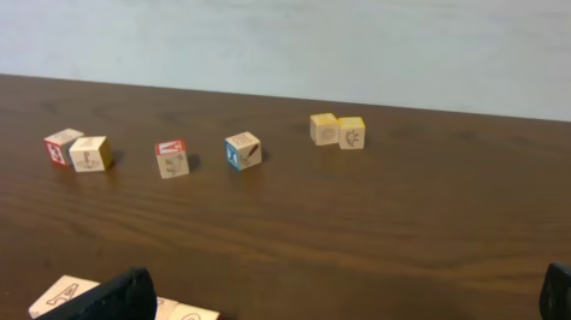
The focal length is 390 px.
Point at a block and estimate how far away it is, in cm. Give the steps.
Position in the image: (60, 140)
Edge pixels: (54, 161), (67, 129)
Span in pixels = sqrt((67 - 54)^2 + (161 - 129)^2) = 35 px
Real span: about 3.9 cm
Depth = focal length * real span / span in pixels = 390 * 3.9 / 35 = 43.5 cm
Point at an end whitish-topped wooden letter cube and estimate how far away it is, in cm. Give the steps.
Position in the image: (90, 152)
Edge pixels: (90, 137), (92, 171)
Span in pixels = sqrt((92 - 90)^2 + (171 - 137)^2) = 34 px
Real span: about 3.9 cm
Depth = focal length * real span / span in pixels = 390 * 3.9 / 34 = 44.7 cm
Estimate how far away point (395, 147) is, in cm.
49.3
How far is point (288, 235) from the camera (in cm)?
35.0
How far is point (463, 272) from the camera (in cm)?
31.9
